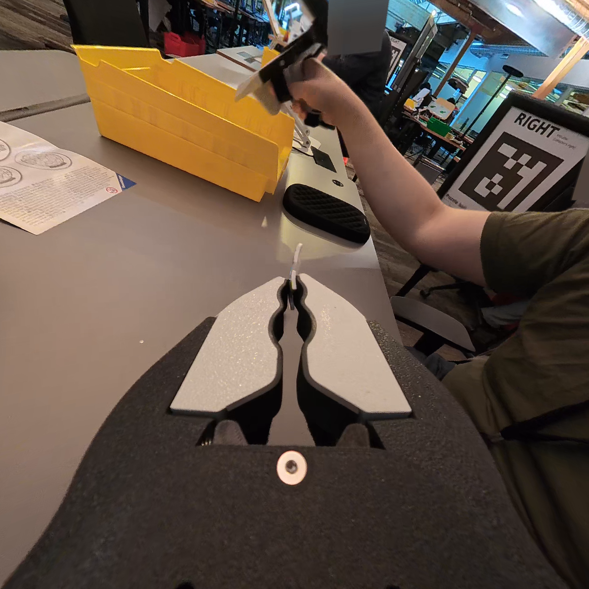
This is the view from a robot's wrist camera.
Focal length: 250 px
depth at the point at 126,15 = 1.023 m
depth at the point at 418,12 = 4.850 m
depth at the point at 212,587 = 0.036 m
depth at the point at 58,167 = 0.303 m
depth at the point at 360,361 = 0.078 m
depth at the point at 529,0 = 4.069 m
